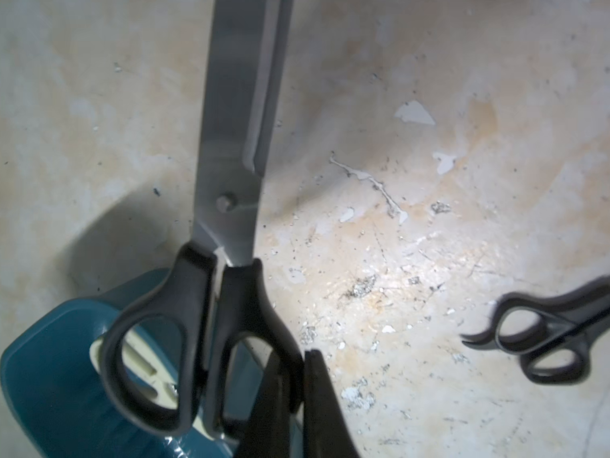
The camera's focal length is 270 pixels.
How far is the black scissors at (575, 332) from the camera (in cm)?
13.5
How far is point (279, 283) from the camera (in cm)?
18.5
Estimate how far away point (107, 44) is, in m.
0.177
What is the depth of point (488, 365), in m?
0.162
